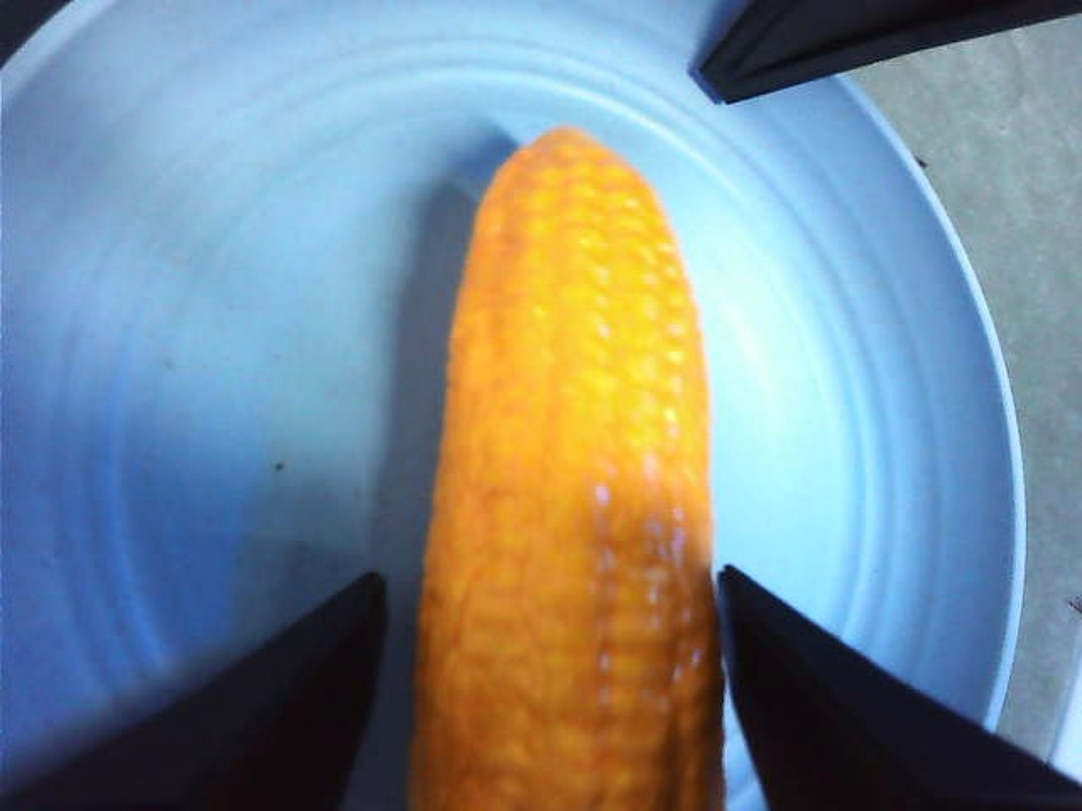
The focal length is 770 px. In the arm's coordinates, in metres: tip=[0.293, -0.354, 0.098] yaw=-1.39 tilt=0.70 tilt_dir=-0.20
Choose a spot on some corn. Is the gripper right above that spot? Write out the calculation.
Corn: pixel (565, 475)
Going straight down, the gripper lands at: (560, 591)
Error right in the image: about -0.004 m
Error up in the image: about 0.015 m
Image right, in the arm's axes = (cos(yaw), sin(yaw)) = (cos(-1.39), sin(-1.39)) = (0.180, -0.984)
Image up, in the arm's axes = (-sin(yaw), cos(yaw)) = (0.984, 0.180)
Move = error right * image right + error up * image up = -0.004 * (0.180, -0.984) + 0.015 * (0.984, 0.180) = (0.014, 0.007) m
Target = tip + move = (0.293, -0.354) + (0.014, 0.007) = (0.307, -0.347) m
Distance to move = sqrt(0.014^2 + 0.007^2) = 0.016 m
Lined up (within 0.02 m)? 0.016 < 0.02, so yes
